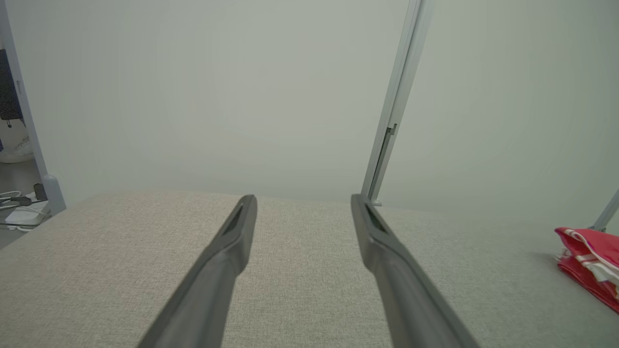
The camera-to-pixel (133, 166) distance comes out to 658 millimetres.
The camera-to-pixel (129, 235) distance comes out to 310 millimetres.
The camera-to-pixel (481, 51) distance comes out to 627 millimetres.
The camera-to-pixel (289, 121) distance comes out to 660 millimetres.
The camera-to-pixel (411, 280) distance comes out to 63 millimetres.
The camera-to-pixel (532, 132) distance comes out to 721 millimetres.
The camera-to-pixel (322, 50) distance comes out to 597 millimetres.
